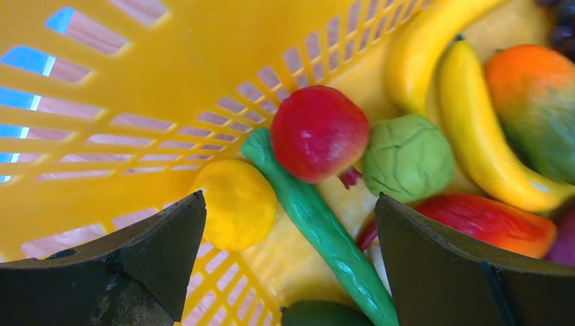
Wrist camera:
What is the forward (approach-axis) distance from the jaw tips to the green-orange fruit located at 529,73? Estimated 3.9 in.
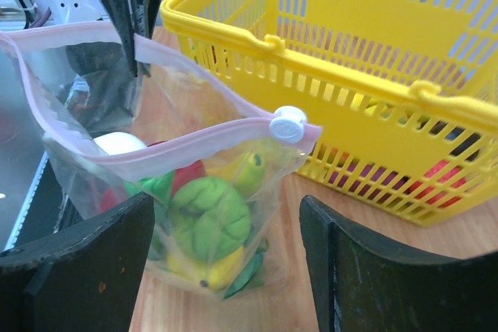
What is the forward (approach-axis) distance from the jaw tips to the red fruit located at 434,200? Estimated 4.9 in.
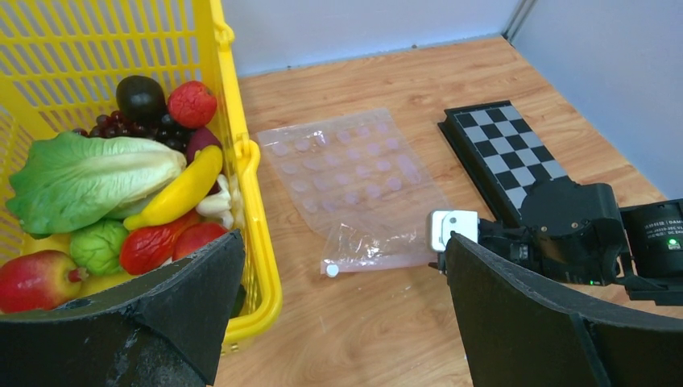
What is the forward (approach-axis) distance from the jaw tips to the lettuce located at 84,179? Estimated 6.7 in.
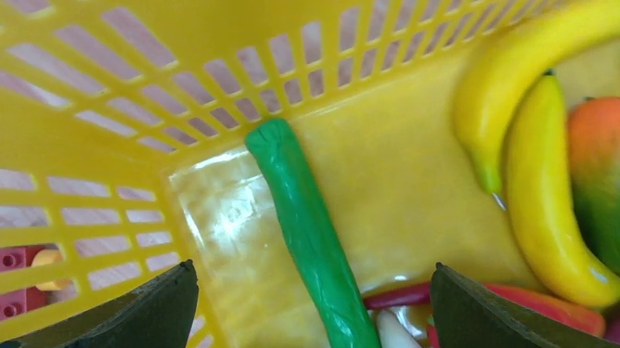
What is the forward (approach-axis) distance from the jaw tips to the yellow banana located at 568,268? Estimated 2.2 in.
